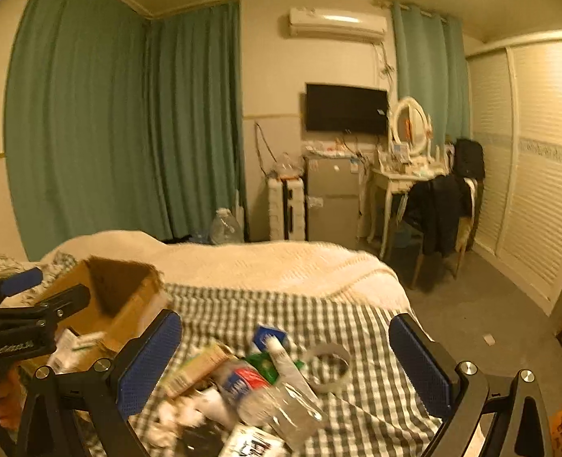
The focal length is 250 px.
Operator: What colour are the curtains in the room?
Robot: The curtains are teal green.
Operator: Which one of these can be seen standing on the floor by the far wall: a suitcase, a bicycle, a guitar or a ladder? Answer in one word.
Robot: Suitcase
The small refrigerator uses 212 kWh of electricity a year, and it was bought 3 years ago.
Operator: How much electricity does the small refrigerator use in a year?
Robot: The small refrigerator uses 212 kWh of electricity a year.
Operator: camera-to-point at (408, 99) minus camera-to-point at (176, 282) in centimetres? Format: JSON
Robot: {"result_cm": 124.2}
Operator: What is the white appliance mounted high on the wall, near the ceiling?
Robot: It is an air conditioner.
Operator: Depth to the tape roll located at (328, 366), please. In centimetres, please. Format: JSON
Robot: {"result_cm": 35.1}
